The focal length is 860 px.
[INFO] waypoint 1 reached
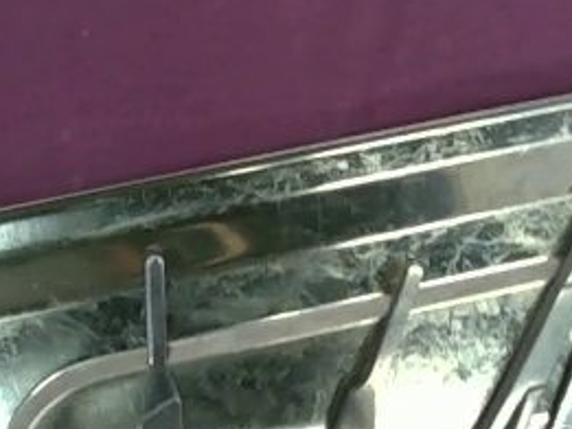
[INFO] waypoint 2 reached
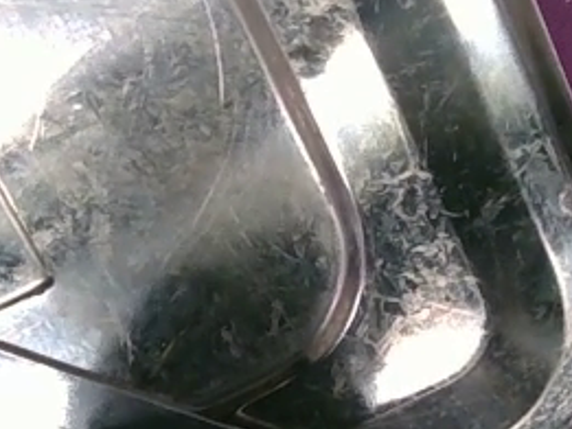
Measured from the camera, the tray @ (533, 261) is 146 mm away.
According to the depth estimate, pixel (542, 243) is 146 mm from the camera.
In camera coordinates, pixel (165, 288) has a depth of 146 mm.
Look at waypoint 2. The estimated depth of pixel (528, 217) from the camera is 146 mm.
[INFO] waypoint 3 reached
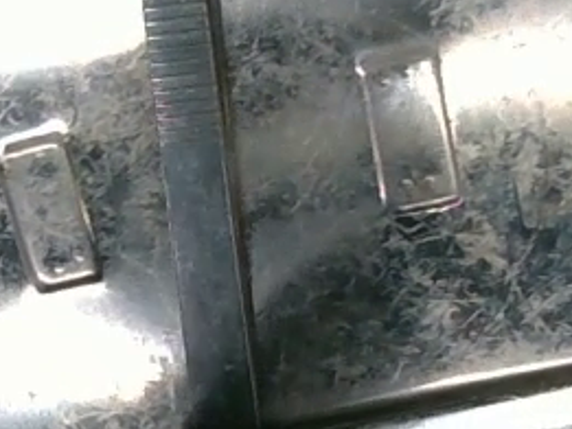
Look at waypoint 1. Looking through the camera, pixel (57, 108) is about 168 mm away.
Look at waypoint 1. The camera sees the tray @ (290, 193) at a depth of 175 mm.
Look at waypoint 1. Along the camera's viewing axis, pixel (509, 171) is 180 mm out.
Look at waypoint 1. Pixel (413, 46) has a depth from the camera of 177 mm.
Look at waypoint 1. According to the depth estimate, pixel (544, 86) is 181 mm from the camera.
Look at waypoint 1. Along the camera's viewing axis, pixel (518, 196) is 182 mm out.
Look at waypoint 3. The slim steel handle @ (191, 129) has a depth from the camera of 137 mm.
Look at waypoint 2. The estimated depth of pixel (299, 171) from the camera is 145 mm.
